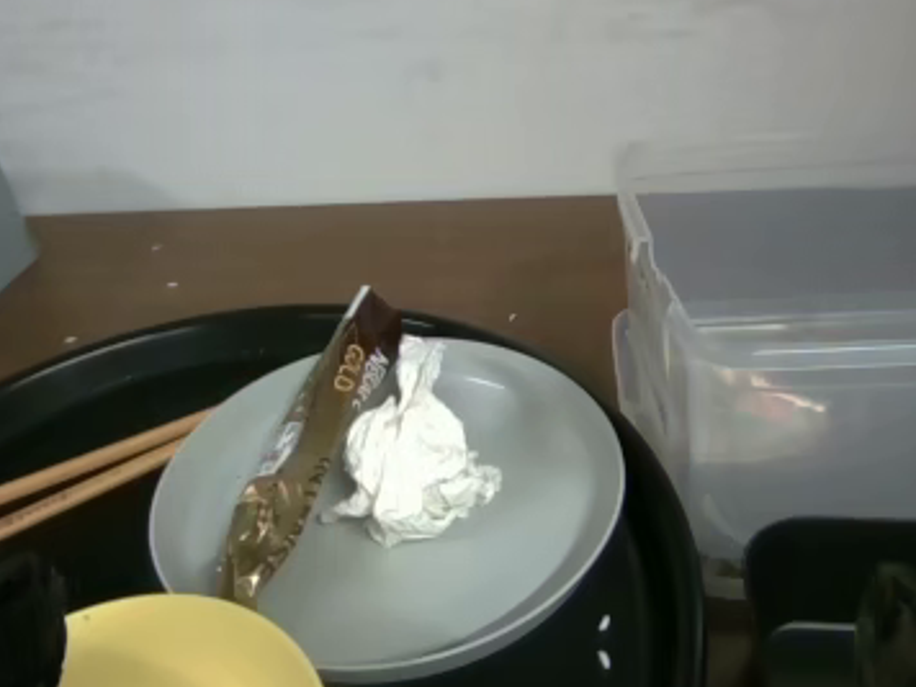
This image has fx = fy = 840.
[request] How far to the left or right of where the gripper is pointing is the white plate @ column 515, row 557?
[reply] Right by 22 mm
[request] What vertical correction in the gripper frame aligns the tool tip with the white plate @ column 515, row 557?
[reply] Down by 150 mm
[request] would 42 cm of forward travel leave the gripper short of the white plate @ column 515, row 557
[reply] Nope
